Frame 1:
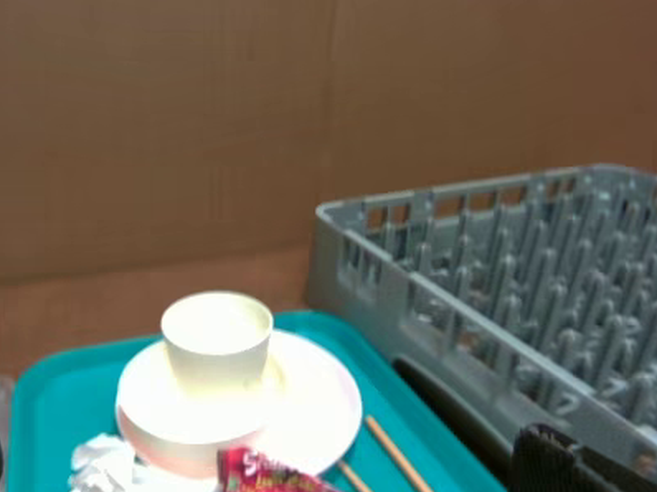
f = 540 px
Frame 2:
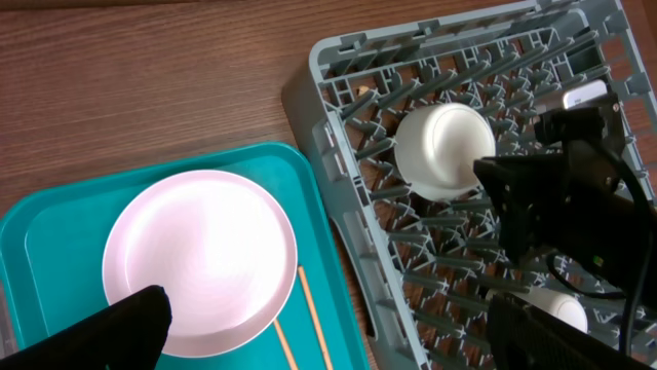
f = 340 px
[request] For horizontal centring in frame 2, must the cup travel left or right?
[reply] left
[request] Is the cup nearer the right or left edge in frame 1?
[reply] left
